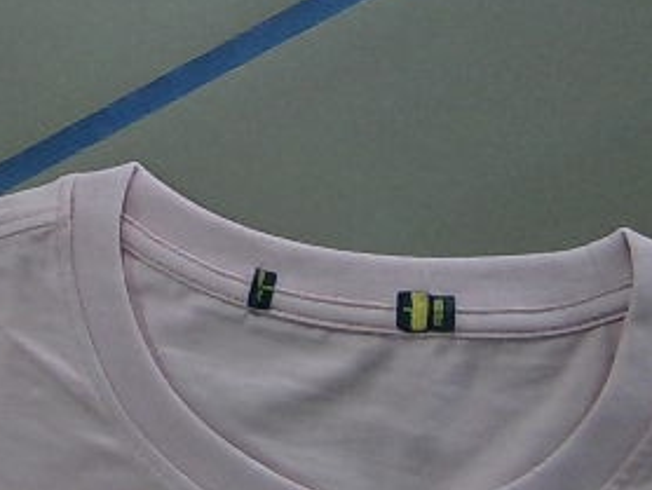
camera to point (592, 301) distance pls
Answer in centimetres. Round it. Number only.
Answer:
34
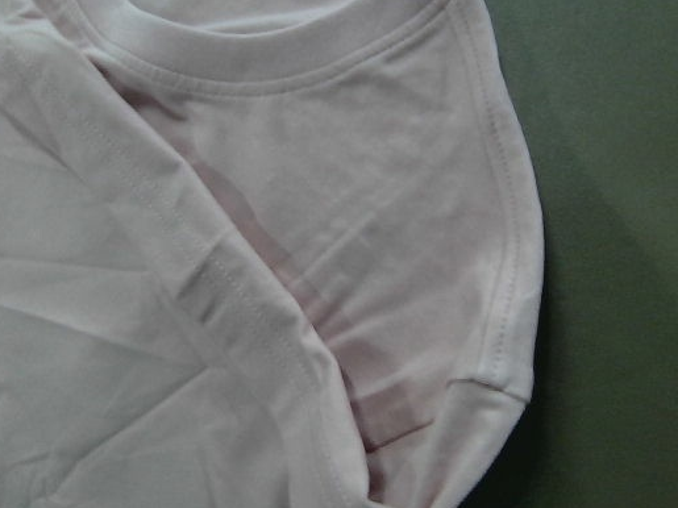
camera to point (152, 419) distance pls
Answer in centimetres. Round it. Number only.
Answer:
21
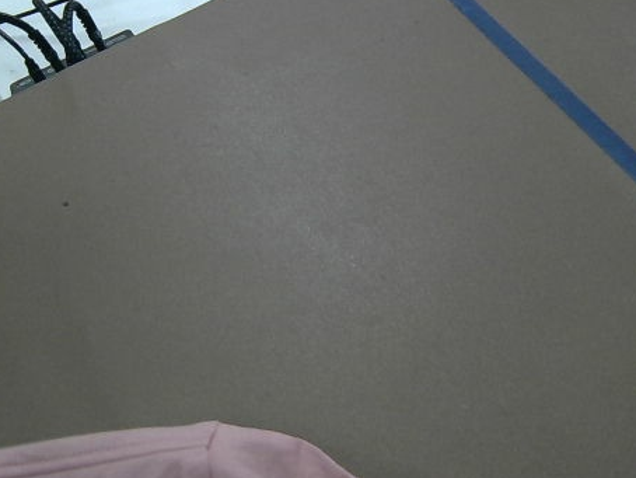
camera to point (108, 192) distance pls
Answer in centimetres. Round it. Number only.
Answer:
29
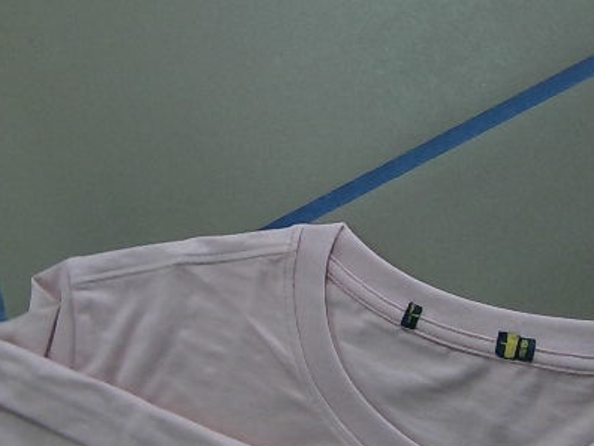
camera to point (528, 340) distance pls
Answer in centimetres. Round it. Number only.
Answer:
31
